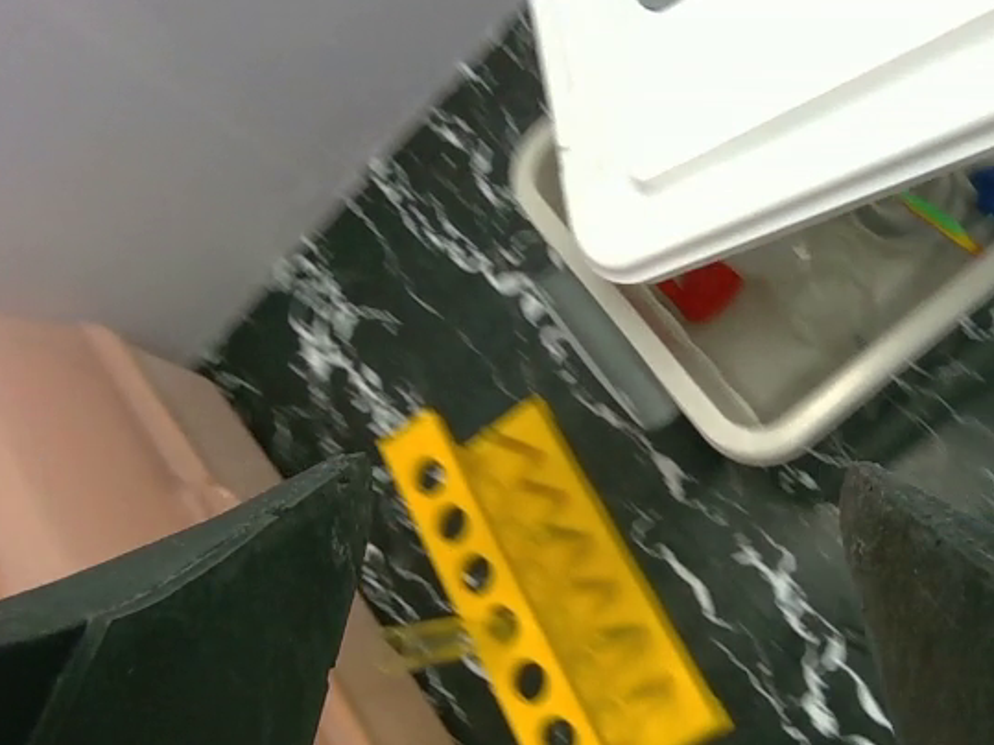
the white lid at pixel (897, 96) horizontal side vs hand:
right
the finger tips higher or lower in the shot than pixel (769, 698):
higher
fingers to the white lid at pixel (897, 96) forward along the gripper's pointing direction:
11.2 centimetres
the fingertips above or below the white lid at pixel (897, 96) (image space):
below
